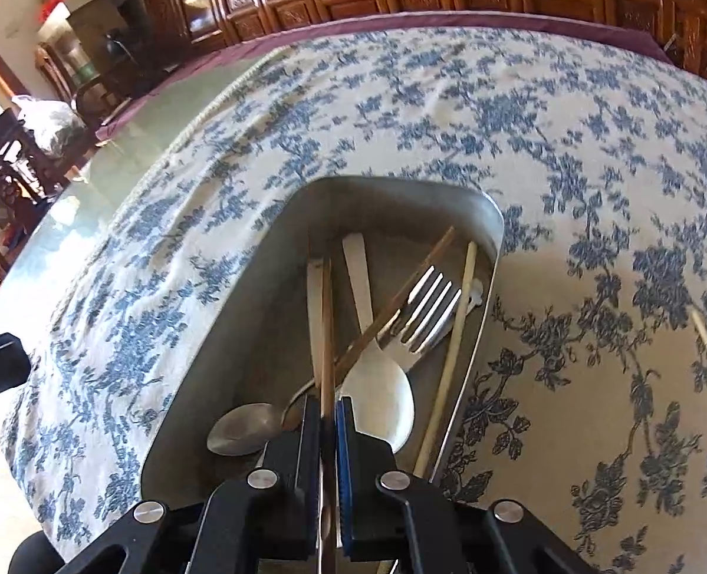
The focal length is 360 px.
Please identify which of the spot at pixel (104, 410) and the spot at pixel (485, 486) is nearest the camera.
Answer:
The spot at pixel (485, 486)
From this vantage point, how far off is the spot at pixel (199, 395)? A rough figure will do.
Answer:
16cm
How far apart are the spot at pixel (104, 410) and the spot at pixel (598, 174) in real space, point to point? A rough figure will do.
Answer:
43cm
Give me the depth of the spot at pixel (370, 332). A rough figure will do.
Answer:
18cm
